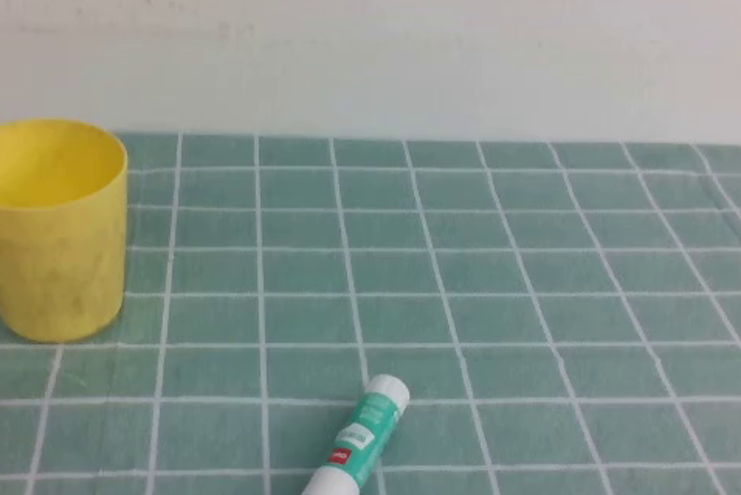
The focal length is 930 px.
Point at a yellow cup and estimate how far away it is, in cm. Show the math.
Position in the image: (39, 186)
Edges: (35, 120), (35, 340)
Span in the image = 340 - 120 = 220 px
True span ≈ 10.9 cm
Depth = focal length · true span / span in the image = 930 · 10.9 / 220 = 46.1 cm
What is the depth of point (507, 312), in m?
0.511
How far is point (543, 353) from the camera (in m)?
0.488
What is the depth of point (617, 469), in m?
0.432
